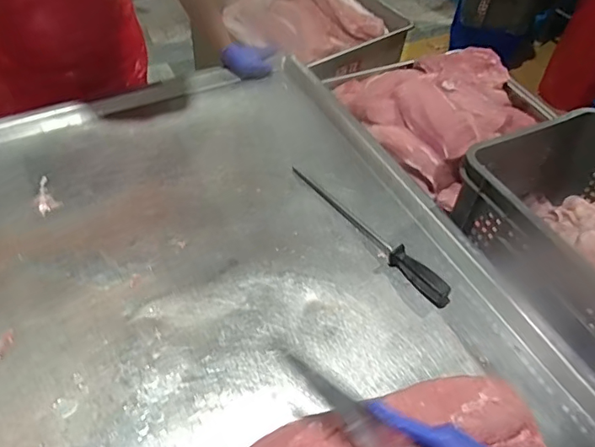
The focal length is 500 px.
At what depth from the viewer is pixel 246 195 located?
1002 mm

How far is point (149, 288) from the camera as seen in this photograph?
851 millimetres

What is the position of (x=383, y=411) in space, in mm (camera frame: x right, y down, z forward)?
(101, 221, 583)

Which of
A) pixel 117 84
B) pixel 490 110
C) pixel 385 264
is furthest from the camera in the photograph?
pixel 490 110

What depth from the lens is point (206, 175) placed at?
3.405 ft

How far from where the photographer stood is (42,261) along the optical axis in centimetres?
88.1

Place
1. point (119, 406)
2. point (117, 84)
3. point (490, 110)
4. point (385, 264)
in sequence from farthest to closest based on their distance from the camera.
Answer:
1. point (490, 110)
2. point (117, 84)
3. point (385, 264)
4. point (119, 406)

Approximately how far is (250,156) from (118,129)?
303mm

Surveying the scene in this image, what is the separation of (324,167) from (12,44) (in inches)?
27.90

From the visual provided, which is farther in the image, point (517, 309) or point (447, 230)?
point (447, 230)

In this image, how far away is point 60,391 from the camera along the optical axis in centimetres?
73.1

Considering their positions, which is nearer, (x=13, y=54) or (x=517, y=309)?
(x=517, y=309)

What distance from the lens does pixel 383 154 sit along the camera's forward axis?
1.05m

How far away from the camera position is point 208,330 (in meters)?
0.80

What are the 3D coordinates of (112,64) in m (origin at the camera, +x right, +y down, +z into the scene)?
(-0.431, -0.370, 1.154)

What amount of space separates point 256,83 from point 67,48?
1.412 ft

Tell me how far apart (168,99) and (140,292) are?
53.2cm

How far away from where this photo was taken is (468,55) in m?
1.57

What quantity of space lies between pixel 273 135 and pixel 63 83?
1.601 feet

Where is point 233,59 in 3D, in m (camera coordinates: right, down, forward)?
(-0.160, -0.407, 1.231)

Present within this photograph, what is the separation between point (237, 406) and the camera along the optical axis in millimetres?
728

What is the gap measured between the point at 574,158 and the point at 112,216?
0.94 meters

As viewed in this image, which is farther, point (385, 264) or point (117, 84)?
point (117, 84)
